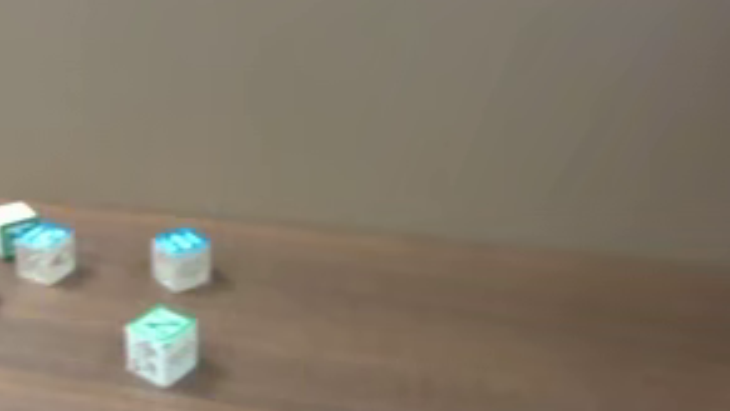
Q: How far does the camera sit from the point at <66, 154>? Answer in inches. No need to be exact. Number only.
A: 25
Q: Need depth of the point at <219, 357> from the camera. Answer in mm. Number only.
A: 466
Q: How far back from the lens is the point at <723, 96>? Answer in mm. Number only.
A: 600
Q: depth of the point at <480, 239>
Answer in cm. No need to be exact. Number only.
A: 65
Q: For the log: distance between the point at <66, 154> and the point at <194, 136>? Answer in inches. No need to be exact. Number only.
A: 4
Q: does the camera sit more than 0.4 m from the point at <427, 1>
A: Yep.
